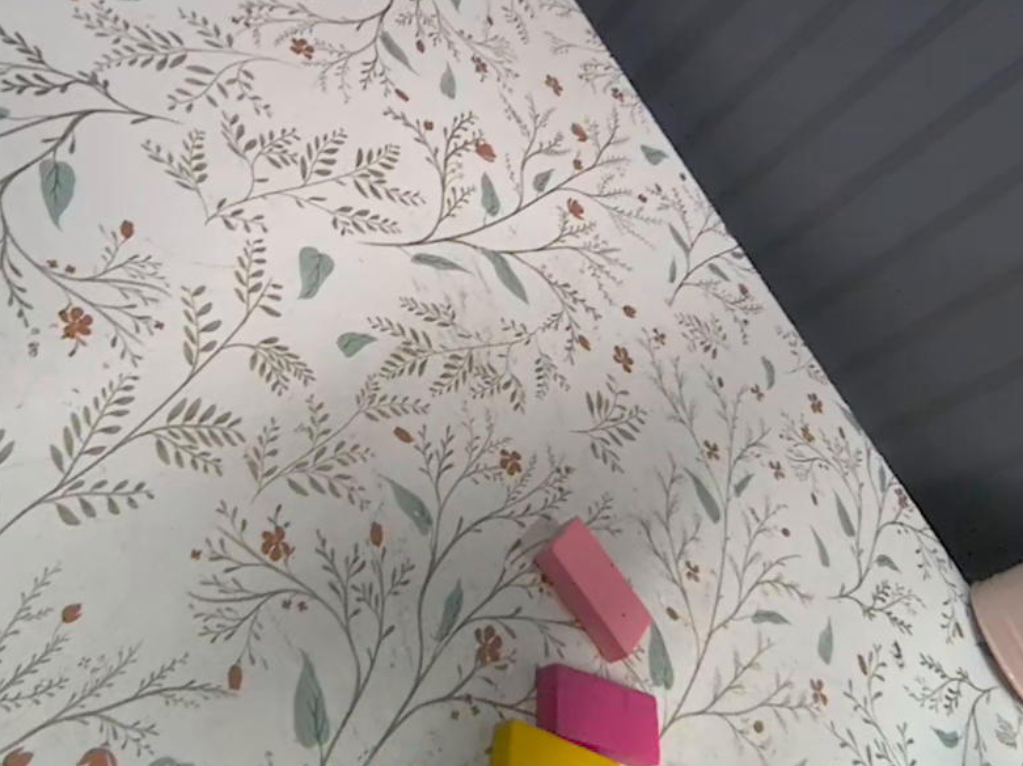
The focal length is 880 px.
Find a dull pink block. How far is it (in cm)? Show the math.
Location: (582, 574)
Edge pixels: (555, 537), (637, 646)
Apparent size = sqrt((637 - 555)**2 + (646 - 537)**2) = 136 px
Actual size ~ 6.2 cm
Distance from the camera = focal length * actual size / apparent size = 880 * 6.2 / 136 = 40.1 cm
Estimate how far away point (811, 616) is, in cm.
53.2
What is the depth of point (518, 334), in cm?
49.4
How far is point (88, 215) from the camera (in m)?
0.372
